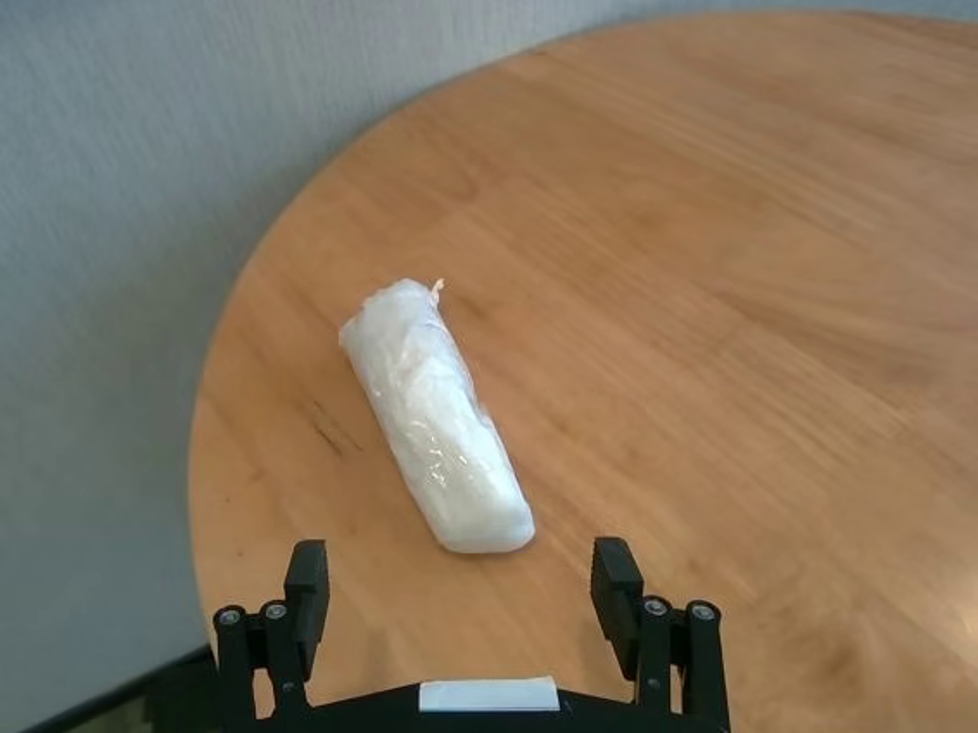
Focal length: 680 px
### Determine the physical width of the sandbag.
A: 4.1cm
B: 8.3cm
A

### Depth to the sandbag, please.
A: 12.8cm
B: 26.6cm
B

